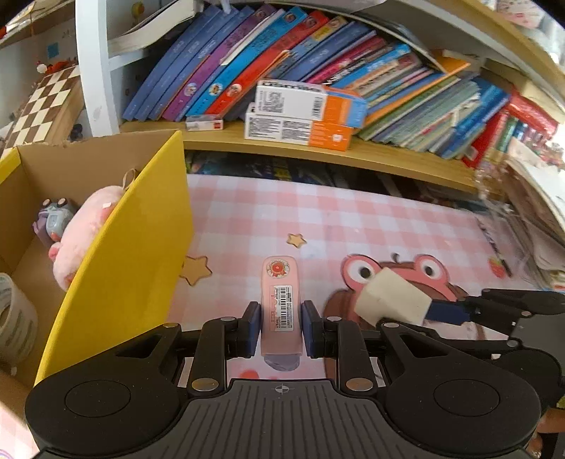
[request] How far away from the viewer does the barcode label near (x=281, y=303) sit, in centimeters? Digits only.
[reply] 14.3
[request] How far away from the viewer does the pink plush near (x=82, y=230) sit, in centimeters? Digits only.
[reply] 17.1
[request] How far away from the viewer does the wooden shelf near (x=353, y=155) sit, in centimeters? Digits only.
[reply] 35.3
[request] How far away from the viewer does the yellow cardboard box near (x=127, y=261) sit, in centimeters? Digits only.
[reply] 13.4
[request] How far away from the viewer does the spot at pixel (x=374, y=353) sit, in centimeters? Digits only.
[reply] 8.8
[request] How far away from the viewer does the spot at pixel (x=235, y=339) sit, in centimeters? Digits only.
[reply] 9.6
